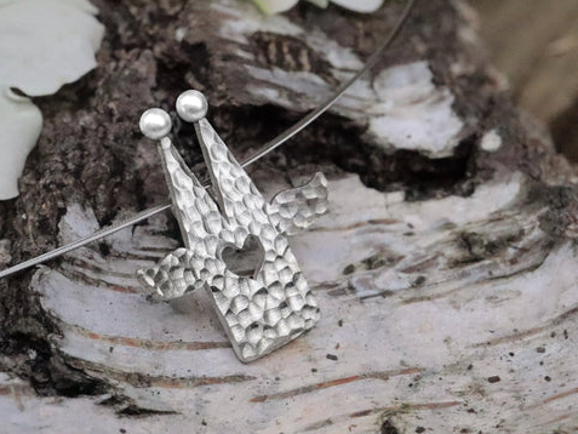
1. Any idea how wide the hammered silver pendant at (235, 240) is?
0.9 inches
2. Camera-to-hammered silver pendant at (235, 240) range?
6.2 inches
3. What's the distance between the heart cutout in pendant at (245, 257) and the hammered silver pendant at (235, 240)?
0.2 inches
